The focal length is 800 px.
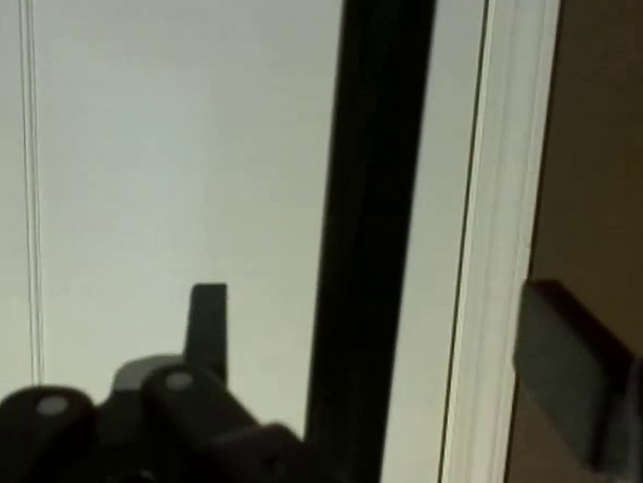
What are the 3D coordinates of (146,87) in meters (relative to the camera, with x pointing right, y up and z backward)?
(-0.188, 0.166, -0.837)

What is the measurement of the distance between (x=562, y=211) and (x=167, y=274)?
418 mm

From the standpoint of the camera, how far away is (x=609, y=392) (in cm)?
13.7

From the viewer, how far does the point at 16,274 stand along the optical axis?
0.915 metres

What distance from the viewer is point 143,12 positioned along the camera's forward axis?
0.819 meters

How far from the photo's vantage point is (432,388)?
84.0 cm

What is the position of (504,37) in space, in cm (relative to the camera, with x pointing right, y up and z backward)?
(16.7, 18.9, -75.6)

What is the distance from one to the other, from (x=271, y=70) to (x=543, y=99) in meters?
0.263

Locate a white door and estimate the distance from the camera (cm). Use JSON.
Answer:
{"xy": [183, 106], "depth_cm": 83.6}

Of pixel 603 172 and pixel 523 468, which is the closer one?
pixel 603 172

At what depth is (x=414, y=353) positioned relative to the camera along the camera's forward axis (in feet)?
2.740

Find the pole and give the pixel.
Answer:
(377,161)

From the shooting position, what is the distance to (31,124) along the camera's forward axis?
2.849ft

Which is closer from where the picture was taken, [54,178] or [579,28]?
[579,28]

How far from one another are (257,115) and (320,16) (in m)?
0.118

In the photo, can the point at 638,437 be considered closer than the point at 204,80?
Yes

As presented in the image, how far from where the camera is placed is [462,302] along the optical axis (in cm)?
81.4

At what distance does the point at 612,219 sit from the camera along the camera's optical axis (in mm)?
795

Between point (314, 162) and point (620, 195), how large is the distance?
293 mm
